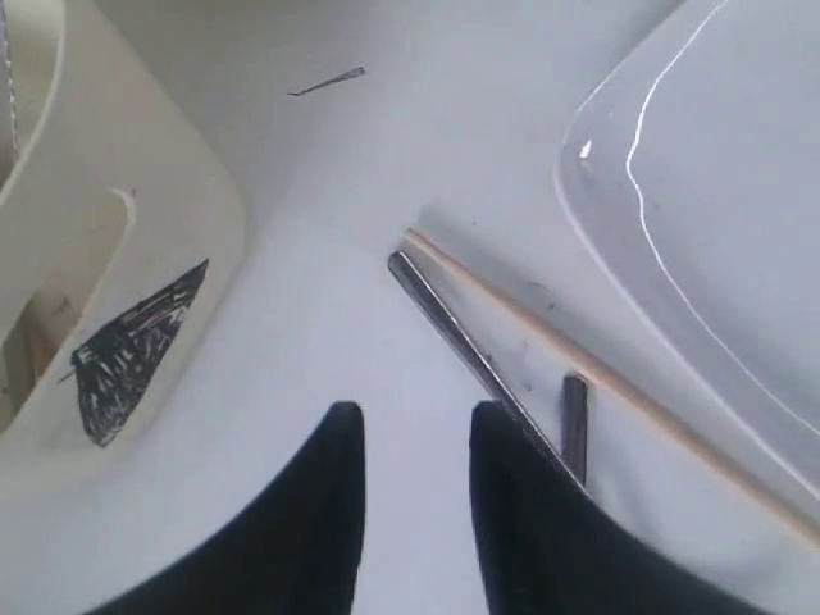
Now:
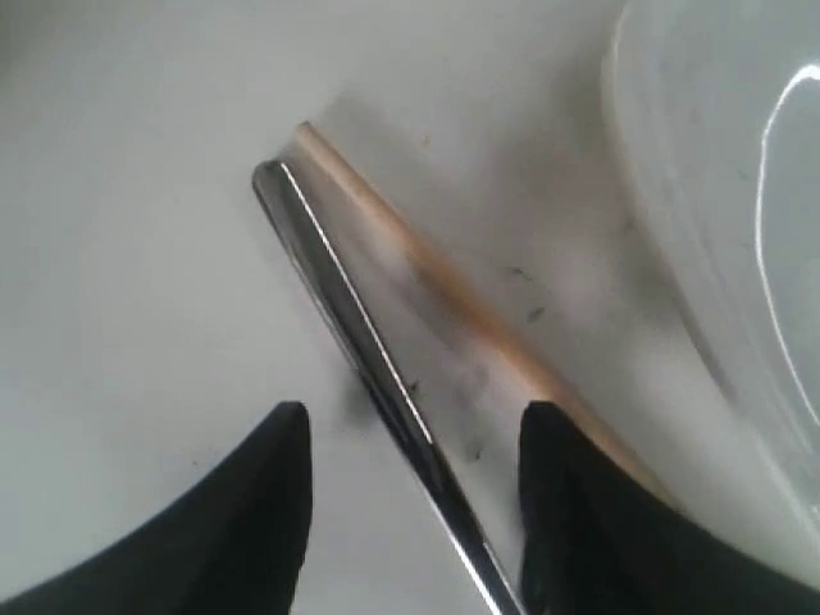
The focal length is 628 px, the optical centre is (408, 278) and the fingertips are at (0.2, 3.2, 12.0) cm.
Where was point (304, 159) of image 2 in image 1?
[412, 247]
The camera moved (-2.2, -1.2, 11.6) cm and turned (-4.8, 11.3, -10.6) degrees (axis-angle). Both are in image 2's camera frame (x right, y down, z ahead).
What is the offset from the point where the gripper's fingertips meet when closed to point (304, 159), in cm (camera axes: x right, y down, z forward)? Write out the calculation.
Same point in image 1: (412, 247)
Lens distortion: small
Corrected for the turn = (412, 247) rotated by (4.8, -11.3, 10.6) degrees = (298, 183)
Disparity in y = 183 − 159 = 24 px
Pixels from centre = 183 − 278 = -95 px
Depth = (focal length × move down − pixels from centre × move ahead) / disparity = (628 × (-1.2) − (-95) × 11.6) / 24 = (-753.6 − (-1102)) / 24 = 348.4 / 24 = 14.5 cm
Right of the camera = (x − centre x) × depth / focal length = (304 − 408) × 14.5 / 628 = -2.4 cm
Down from the camera = (y − centre y) × depth / focal length = (159 − 278) × 14.5 / 628 = -2.7 cm
From the fingertips = (right, down, depth) − fingertips = (-2.4, -2.7, 14.5) − (0.2, 3.2, 12.0) = (-2.6, -5.9, 2.5) cm
Between the fingers? no
